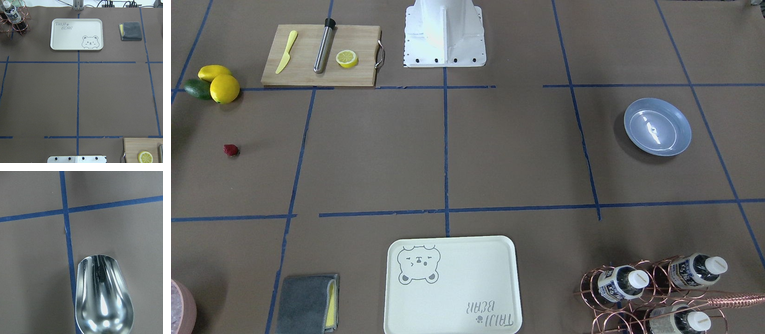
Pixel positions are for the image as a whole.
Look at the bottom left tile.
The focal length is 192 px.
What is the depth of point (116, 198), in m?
0.38
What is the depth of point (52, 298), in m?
0.38
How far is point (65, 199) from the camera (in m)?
0.39
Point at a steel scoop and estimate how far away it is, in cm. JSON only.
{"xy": [104, 300], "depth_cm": 34.3}
